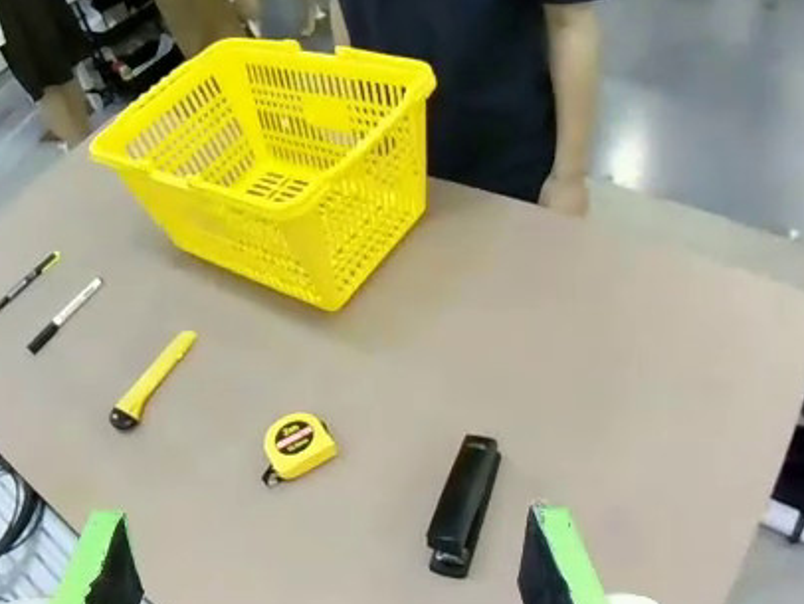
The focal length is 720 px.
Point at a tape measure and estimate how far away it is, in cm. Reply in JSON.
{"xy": [300, 442], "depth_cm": 66.8}
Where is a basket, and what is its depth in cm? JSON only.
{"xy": [272, 155], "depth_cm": 99.2}
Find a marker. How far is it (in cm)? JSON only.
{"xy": [66, 313], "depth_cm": 91.7}
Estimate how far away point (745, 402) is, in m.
0.57
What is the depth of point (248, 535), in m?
0.64
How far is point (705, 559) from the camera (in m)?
0.50
